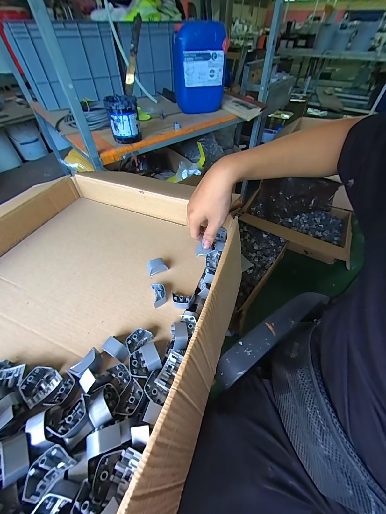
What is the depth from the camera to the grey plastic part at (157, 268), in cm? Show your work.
Edges: (147, 273), (167, 266)
Physical span parallel to the image plane ≈ 3.9 cm
Apparent span = √((167 − 147)² + (273 − 266)²) = 21 px
Focal length ≈ 200 px
Depth = focal length × physical span ÷ apparent span = 200 × 3.9 ÷ 21 = 37.1 cm
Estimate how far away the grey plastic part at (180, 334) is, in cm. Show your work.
Edges: (177, 322), (180, 351)
Physical span parallel to the image plane ≈ 4.2 cm
Apparent span = √((180 − 177)² + (351 − 322)²) = 29 px
Depth = focal length × physical span ÷ apparent span = 200 × 4.2 ÷ 29 = 29.0 cm
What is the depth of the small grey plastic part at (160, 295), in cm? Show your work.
Edges: (154, 283), (157, 308)
Physical span parallel to the image plane ≈ 4.2 cm
Apparent span = √((157 − 154)² + (308 − 283)²) = 25 px
Depth = focal length × physical span ÷ apparent span = 200 × 4.2 ÷ 25 = 33.6 cm
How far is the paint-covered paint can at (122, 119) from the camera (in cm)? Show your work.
Edges: (117, 95), (125, 144)
Physical span parallel to the image plane ≈ 19.7 cm
Apparent span = √((125 − 117)² + (144 − 95)²) = 50 px
Depth = focal length × physical span ÷ apparent span = 200 × 19.7 ÷ 50 = 78.8 cm
